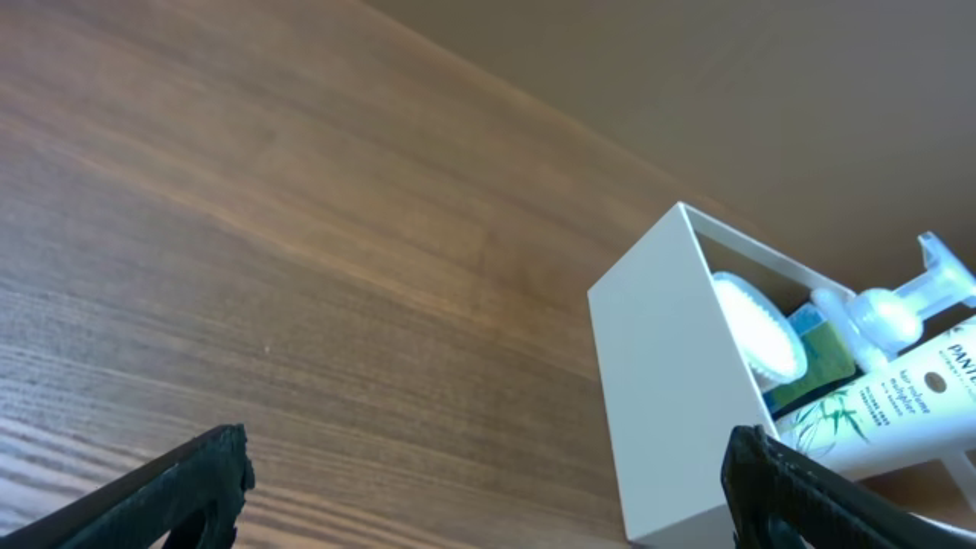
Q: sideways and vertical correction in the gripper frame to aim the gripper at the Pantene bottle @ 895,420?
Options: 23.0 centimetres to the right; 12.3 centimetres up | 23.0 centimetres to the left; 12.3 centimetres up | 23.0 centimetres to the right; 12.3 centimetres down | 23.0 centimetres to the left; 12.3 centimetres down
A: 23.0 centimetres to the right; 12.3 centimetres down
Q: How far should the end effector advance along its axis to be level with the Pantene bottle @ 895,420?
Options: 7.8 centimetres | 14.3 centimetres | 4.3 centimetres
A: 14.3 centimetres
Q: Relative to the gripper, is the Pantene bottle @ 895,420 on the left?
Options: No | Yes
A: No
